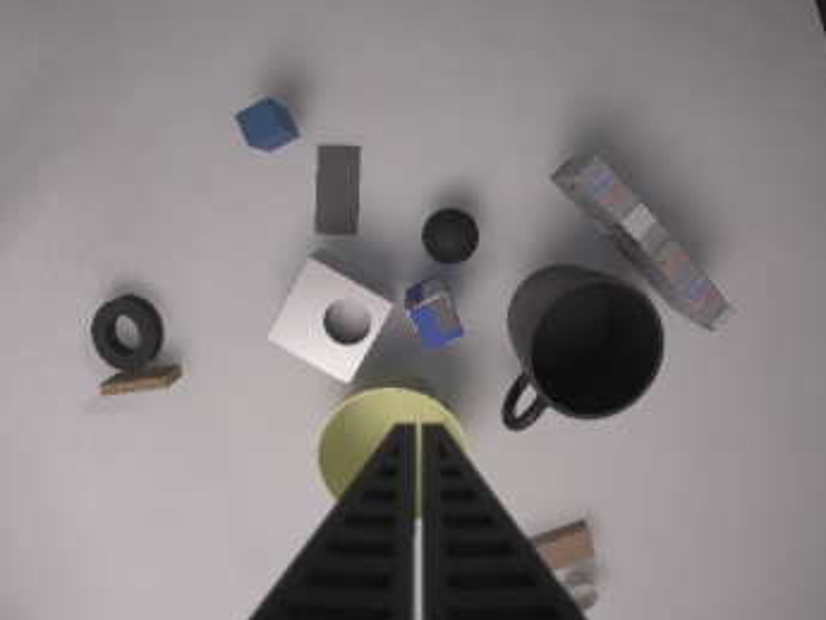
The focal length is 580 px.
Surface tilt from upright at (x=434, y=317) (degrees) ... 90 deg
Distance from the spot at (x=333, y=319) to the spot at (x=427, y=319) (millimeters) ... 80 mm
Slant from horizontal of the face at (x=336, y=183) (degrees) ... 0 deg
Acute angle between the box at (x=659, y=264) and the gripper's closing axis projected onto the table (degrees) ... 43 deg
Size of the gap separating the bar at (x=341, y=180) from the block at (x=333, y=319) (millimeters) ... 11 mm
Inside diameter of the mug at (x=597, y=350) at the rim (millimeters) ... 84 mm
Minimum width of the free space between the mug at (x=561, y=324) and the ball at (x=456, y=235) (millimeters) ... 44 mm
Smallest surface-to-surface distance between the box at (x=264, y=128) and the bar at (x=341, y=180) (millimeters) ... 15 mm
